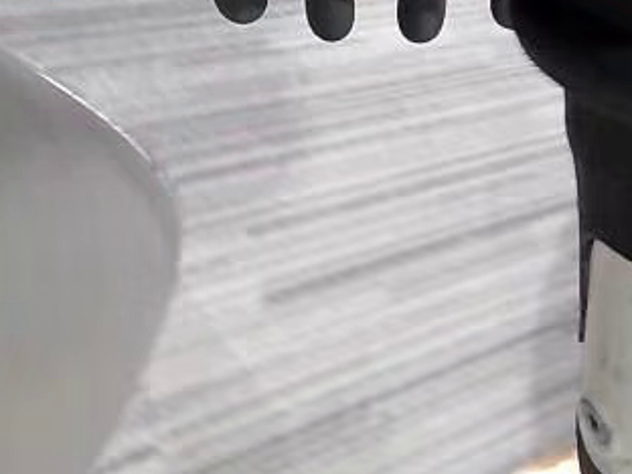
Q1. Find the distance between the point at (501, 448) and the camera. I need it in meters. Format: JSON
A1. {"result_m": 0.657}

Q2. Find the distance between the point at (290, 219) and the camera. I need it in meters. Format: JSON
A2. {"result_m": 0.579}

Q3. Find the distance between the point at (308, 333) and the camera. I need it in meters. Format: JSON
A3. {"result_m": 0.592}

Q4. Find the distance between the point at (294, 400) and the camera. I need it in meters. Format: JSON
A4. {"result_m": 0.593}

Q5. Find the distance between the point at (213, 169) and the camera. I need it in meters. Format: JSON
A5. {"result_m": 0.556}

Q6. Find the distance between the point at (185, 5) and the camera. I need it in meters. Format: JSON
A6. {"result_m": 0.539}

